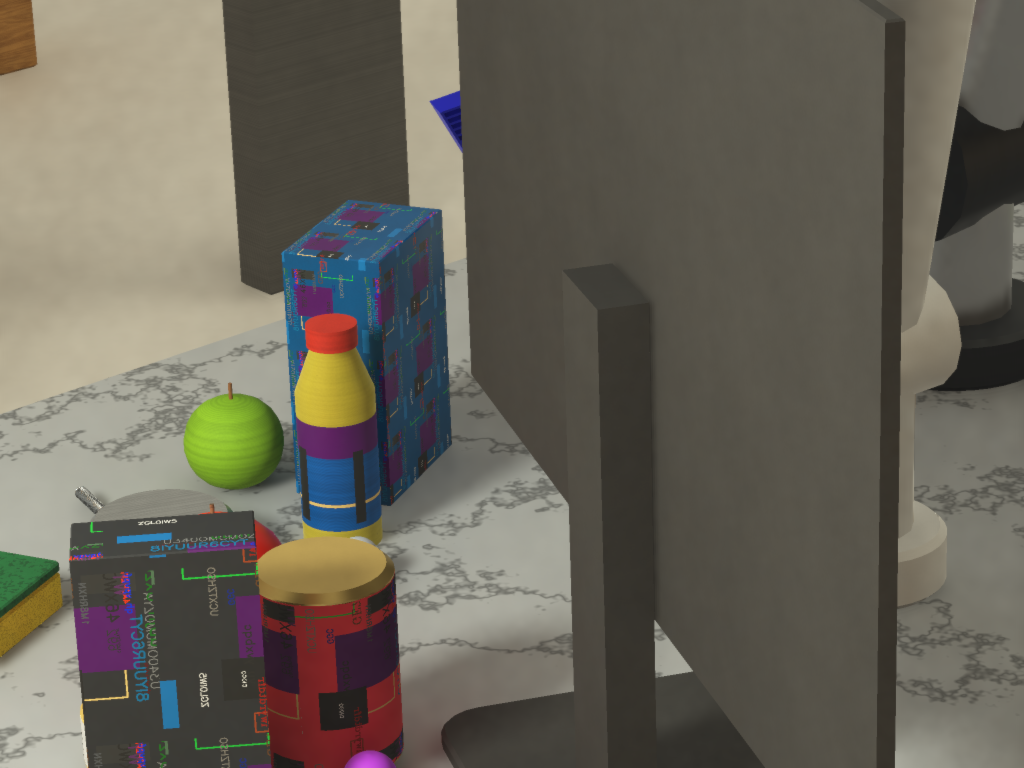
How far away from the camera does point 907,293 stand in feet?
5.912

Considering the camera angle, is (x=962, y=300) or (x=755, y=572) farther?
(x=962, y=300)

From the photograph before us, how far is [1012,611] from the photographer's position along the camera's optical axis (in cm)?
185.8

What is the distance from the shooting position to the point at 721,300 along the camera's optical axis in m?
1.443

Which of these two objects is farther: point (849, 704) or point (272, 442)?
point (272, 442)

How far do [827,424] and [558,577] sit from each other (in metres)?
0.598

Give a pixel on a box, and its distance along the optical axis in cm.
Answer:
(394, 324), 198.4 cm

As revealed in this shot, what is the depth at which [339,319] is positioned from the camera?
6.319 feet

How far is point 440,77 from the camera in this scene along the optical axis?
15.728 ft

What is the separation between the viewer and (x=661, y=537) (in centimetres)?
158.0

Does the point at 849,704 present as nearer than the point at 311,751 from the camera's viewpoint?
Yes

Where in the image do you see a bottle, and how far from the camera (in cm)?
(337, 434), 192.3 cm

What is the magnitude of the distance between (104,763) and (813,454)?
17.49 inches

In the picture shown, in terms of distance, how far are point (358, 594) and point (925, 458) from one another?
0.515 m

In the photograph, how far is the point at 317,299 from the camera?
1976mm

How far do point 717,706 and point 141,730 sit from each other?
12.38 inches

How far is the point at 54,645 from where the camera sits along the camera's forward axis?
1857 millimetres

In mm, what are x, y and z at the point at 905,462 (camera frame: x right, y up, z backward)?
(218, -44, -1855)

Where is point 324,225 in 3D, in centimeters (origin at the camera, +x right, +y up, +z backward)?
(-11.3, 9.5, -201.3)
